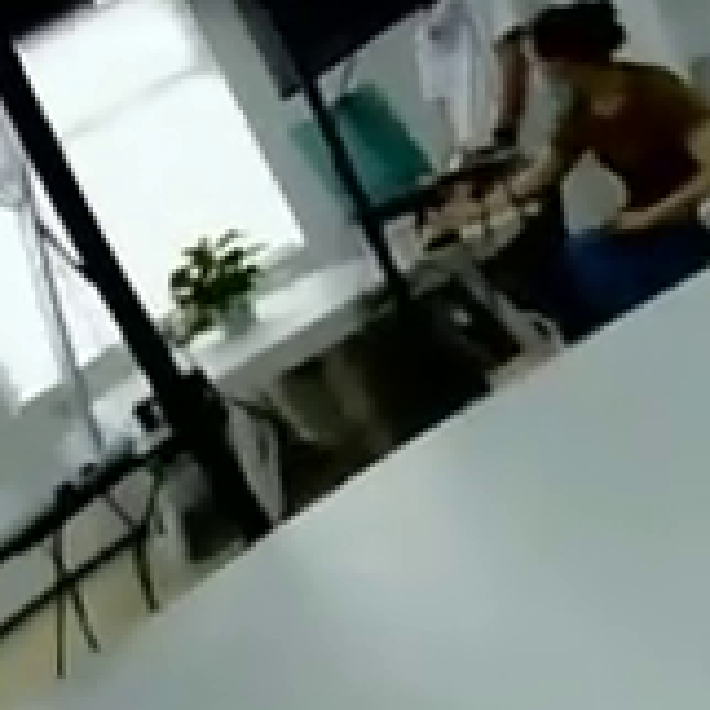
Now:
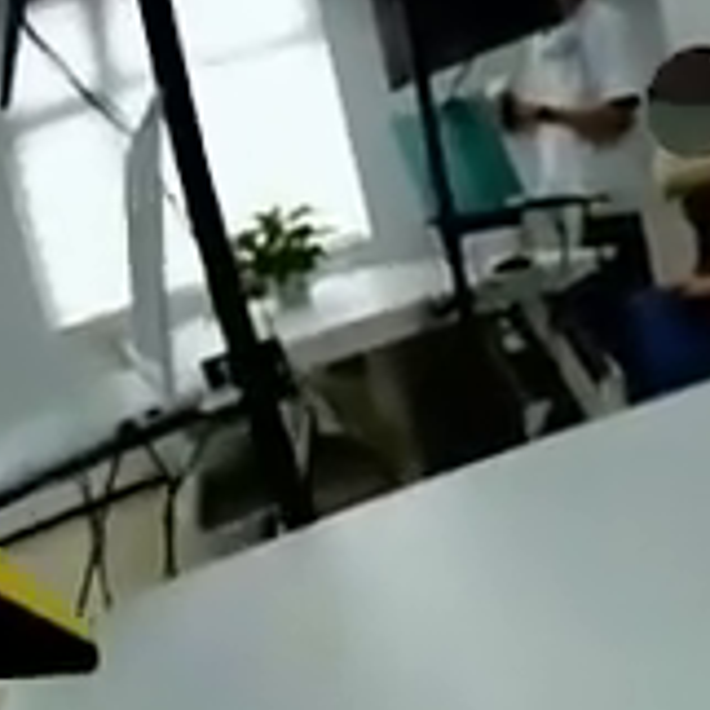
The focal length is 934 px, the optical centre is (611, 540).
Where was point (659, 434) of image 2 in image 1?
[586, 376]
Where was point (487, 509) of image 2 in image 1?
[429, 485]
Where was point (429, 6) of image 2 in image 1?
[299, 14]
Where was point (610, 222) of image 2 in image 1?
[529, 180]
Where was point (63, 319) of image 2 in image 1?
[21, 396]
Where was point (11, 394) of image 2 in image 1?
out of view
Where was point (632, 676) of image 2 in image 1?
[572, 620]
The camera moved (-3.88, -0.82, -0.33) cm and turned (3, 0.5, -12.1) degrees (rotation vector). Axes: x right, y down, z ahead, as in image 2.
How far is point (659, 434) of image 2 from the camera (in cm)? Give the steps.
Same point in image 1: (586, 376)
Lens distortion: small
Corrected for the turn = (586, 376) rotated by (-3, -0.5, 12.1) degrees = (608, 423)
Disparity in x = 608 - 659 = -51 px
Pixels from centre = 608 - 611 = -3 px
Depth = (focal length · move right - pixels from centre · move ahead) / disparity = (934 · (-3.88) - (-3) · (-0.33)) / (-51) = (-3623.92 - 0.99) / (-51) = -3624.91 / (-51) = 71.1 cm
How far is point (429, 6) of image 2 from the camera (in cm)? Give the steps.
Same point in image 1: (299, 14)
Lens distortion: too large to triangulate
Depth ≈ 165.7 cm
